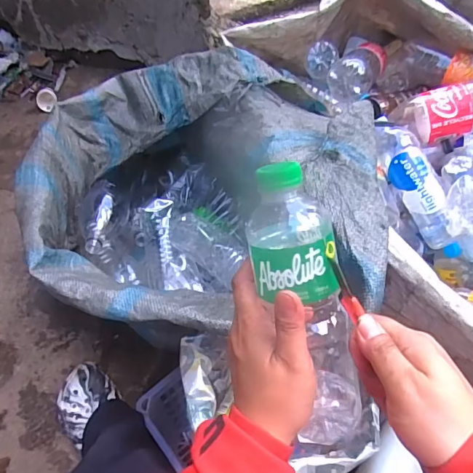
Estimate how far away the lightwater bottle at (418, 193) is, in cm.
81.6
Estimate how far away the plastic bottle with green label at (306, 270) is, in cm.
30.5
